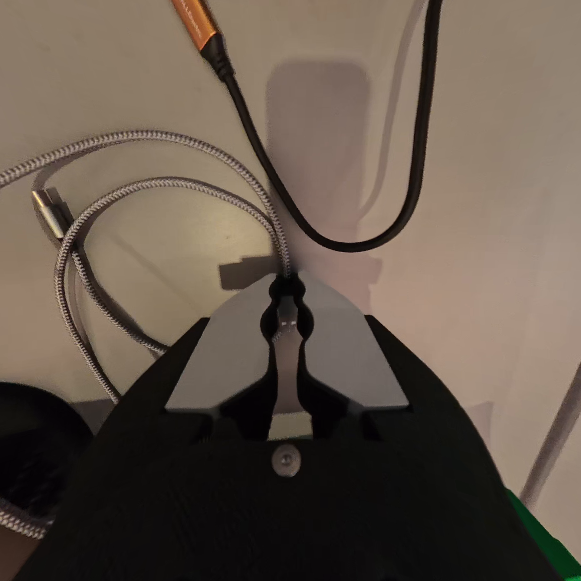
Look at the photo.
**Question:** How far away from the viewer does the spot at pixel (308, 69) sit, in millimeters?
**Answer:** 111 millimeters

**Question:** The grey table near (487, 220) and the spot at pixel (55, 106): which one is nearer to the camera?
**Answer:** The spot at pixel (55, 106)

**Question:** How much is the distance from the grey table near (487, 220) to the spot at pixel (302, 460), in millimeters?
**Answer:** 166 millimeters

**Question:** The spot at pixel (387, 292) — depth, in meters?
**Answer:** 0.157 meters

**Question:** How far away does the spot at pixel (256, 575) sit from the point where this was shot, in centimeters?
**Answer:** 3.7 centimeters

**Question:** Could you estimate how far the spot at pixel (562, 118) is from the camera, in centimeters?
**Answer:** 12.6 centimeters

